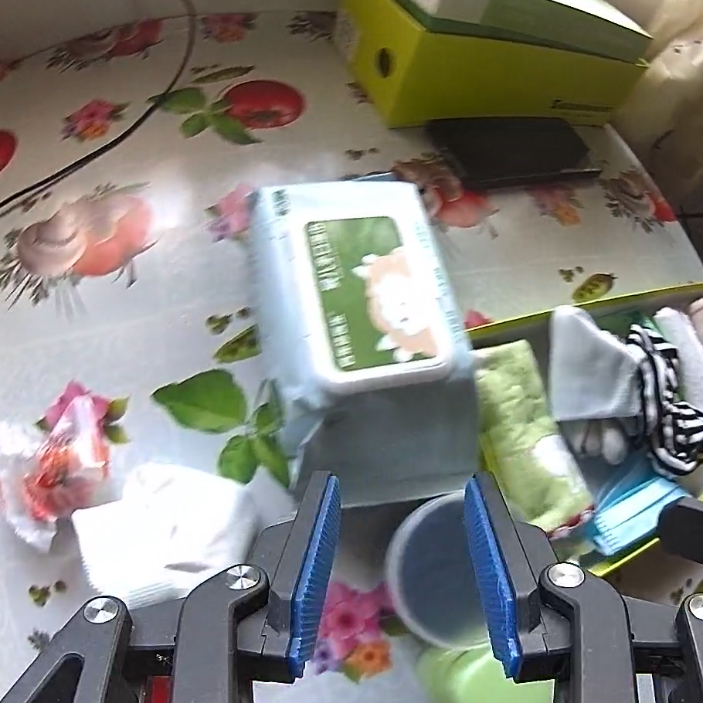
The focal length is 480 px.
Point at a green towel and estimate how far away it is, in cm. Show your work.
Pixel: (540, 480)
Edge pixels: (486, 348), (559, 529)
Apparent span = √((559 - 486)² + (529 - 348)²) = 195 px
True span ≈ 10.2 cm
Distance = focal length × true span / apparent span = 480 × 10.2 / 195 = 25.1 cm
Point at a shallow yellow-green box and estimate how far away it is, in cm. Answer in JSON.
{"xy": [420, 75], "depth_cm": 30.5}
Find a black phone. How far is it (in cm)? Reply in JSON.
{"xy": [484, 151], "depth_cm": 35.6}
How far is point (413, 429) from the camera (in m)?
0.215
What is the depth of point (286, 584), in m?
0.078
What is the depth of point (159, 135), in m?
0.293
